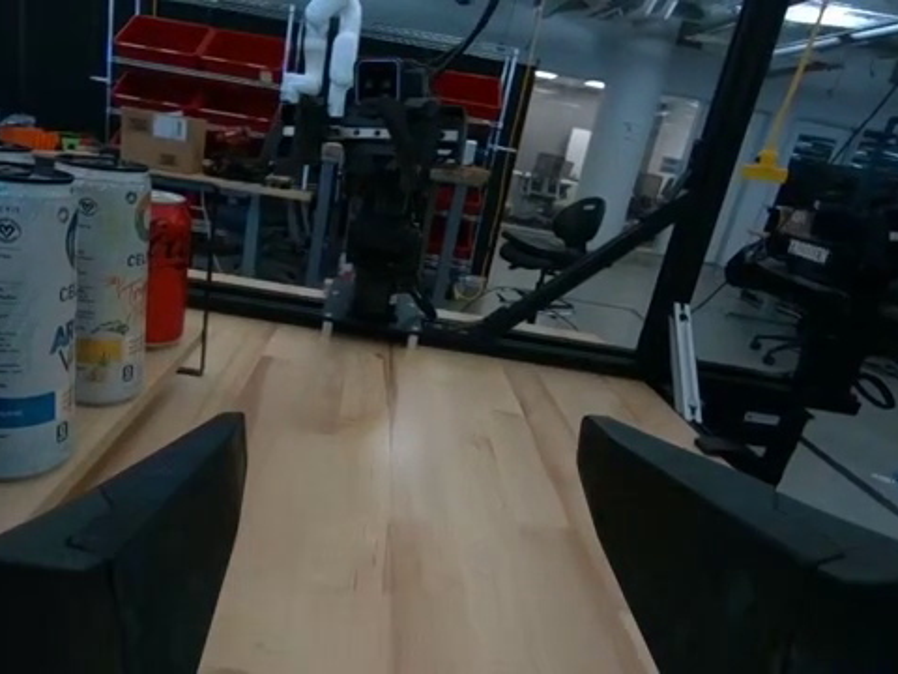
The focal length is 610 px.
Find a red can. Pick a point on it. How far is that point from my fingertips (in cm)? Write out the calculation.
Where the fingertips would meet: at (428, 449), depth: about 11.0 cm
Red can: at (171, 206), depth: about 47.4 cm
Ahead = object depth - fingertip depth = 47.4 - 11.0 = 36.4 cm
Right of the fingertips: about -16.8 cm
Down from the fingertips: about -12.6 cm
Straight-line distance = sqrt(ahead^2 + right^2 + down^2) = sqrt(36.4^2 + (-16.8)^2 + (-12.6)^2) = 42.0 cm
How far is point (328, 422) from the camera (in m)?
0.53
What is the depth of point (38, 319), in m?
0.29
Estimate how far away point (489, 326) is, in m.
0.78
